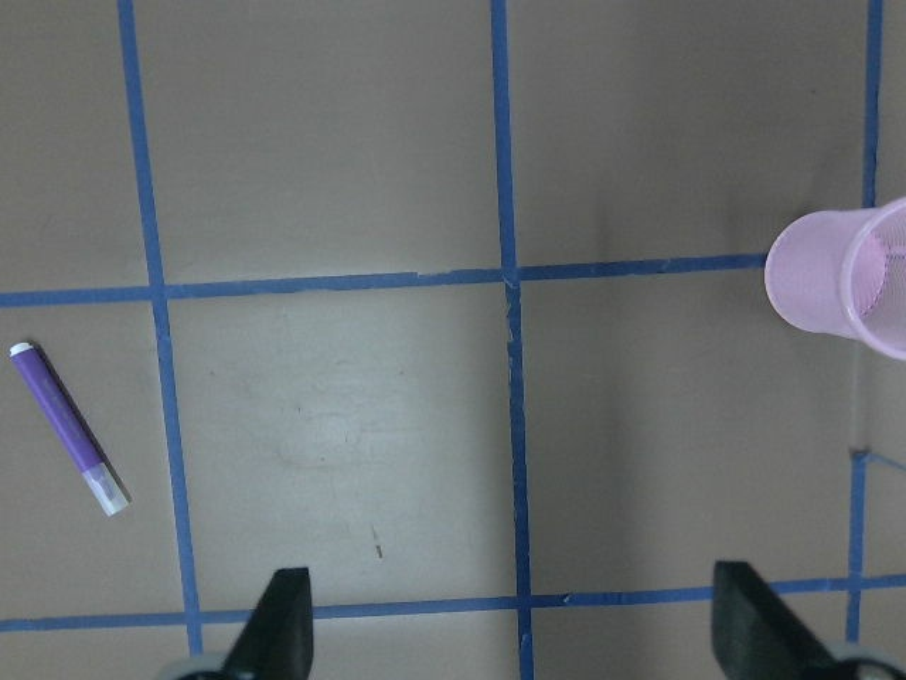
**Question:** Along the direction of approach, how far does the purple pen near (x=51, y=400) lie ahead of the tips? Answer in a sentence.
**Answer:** The purple pen near (x=51, y=400) lies ahead of the gripper tips, along the gripper axis, by 0.285 m.

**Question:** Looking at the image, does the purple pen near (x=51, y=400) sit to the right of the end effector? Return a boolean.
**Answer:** false

